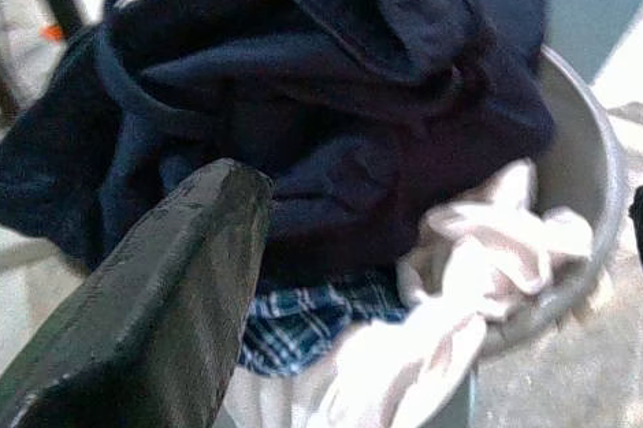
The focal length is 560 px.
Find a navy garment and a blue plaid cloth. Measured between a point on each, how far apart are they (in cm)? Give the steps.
Navy garment: pixel (361, 73), depth ≈ 24.2 cm
Blue plaid cloth: pixel (294, 326), depth ≈ 27.0 cm
Offset in the image plane ≈ 12.2 cm
Depth offset = 27.0 − 24.2 = 2.8 cm
Distance = √(offset in the image plane² + depth offset²) = √(12.2² + 2.8²) = 12.5 cm
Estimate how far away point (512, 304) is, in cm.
29.5
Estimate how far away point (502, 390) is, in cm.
86.7
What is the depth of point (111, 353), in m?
0.056
